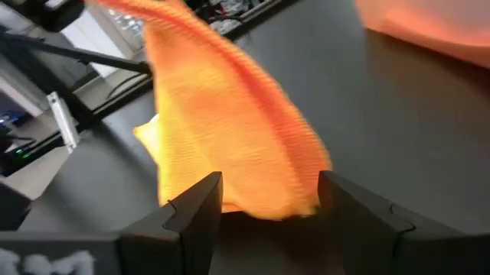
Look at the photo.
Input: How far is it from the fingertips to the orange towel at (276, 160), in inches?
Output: 0.8 in
